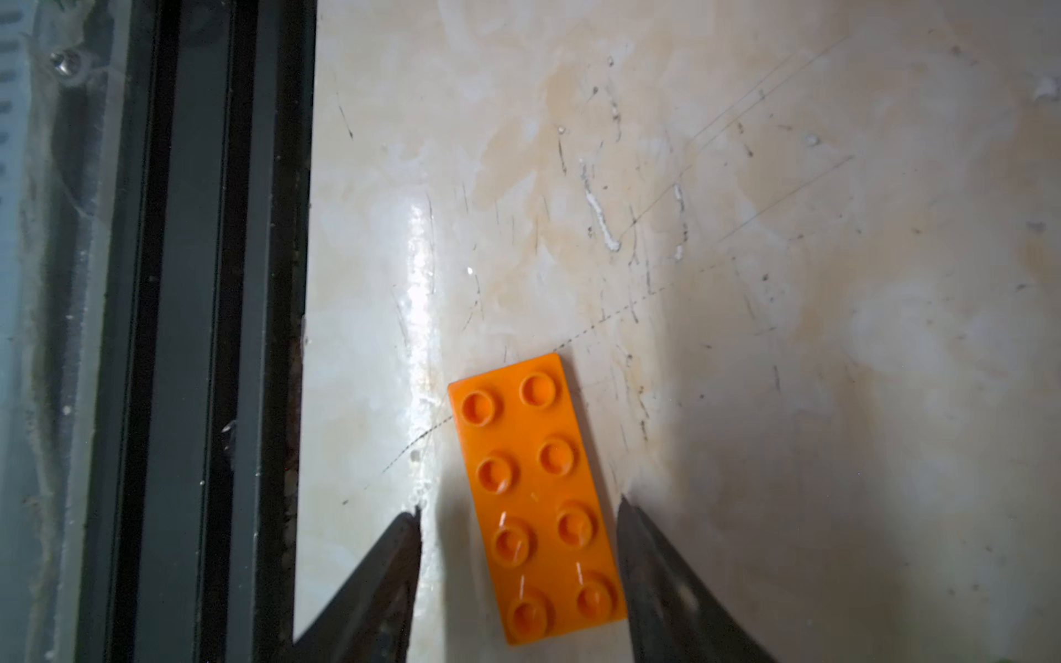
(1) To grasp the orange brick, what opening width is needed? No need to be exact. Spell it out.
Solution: three centimetres
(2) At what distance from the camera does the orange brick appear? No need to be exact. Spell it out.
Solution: ten centimetres
